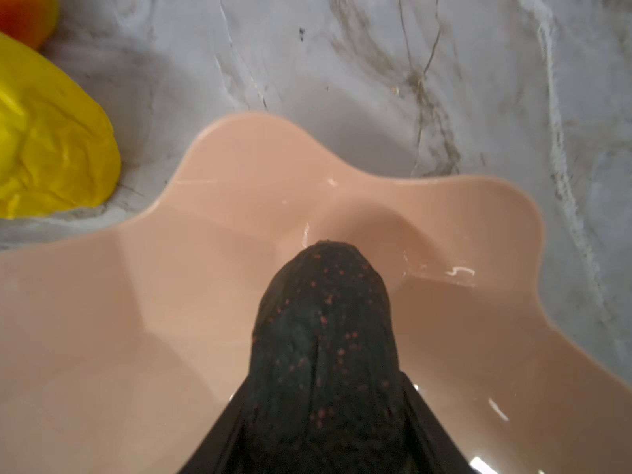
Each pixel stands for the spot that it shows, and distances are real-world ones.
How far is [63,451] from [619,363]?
296 millimetres

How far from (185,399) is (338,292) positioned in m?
0.11

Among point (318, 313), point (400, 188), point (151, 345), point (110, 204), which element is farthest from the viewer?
point (110, 204)

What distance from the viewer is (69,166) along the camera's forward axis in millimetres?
119

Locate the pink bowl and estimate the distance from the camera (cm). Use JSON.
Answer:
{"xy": [486, 229], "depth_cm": 9.7}

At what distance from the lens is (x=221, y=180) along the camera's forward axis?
0.10m

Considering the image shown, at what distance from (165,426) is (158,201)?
0.10 meters

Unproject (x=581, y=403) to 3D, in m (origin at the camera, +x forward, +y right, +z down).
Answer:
(0.101, 0.105, 0.062)

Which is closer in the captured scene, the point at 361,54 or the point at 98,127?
the point at 98,127

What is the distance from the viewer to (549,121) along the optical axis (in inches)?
6.41

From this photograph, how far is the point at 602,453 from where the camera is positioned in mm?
98

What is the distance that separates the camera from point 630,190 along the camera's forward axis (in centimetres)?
16.4

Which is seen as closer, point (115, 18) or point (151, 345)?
point (151, 345)

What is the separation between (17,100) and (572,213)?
0.28 m

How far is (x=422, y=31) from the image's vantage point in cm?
16.1

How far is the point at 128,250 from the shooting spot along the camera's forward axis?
4.05 inches

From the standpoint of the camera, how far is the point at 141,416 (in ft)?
0.41

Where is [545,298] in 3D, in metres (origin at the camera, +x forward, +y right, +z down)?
(0.159, 0.143, 0.036)
